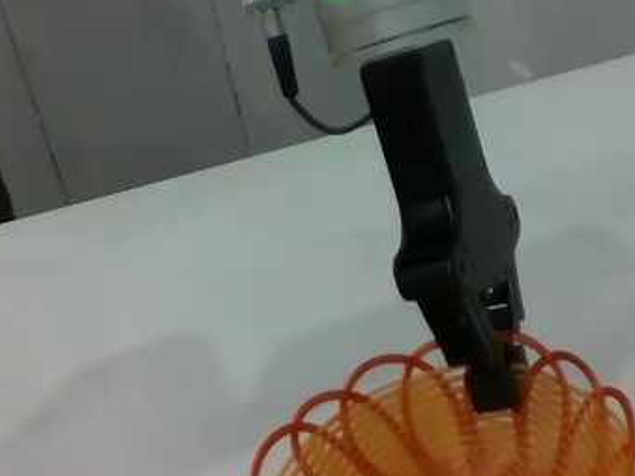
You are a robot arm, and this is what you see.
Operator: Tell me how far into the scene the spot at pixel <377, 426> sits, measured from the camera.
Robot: 47.0 centimeters
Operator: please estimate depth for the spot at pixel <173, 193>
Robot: 78.6 centimeters
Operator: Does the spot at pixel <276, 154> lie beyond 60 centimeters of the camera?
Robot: yes
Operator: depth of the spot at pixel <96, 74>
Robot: 220.2 centimeters
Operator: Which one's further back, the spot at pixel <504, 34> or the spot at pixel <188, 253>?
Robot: the spot at pixel <504, 34>
